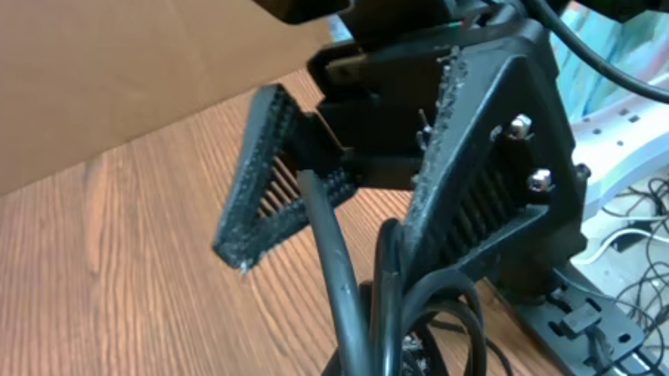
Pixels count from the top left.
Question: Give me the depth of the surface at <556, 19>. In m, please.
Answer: The depth is 0.202 m.

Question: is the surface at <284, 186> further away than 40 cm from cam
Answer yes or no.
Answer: no

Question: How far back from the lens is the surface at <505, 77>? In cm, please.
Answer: The camera is 12.4 cm from the surface at <505, 77>.

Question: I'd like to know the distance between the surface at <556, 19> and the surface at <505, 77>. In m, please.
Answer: roughly 0.104 m

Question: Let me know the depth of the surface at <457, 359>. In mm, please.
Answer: 406 mm or so.

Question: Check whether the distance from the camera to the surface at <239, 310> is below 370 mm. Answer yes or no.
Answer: no

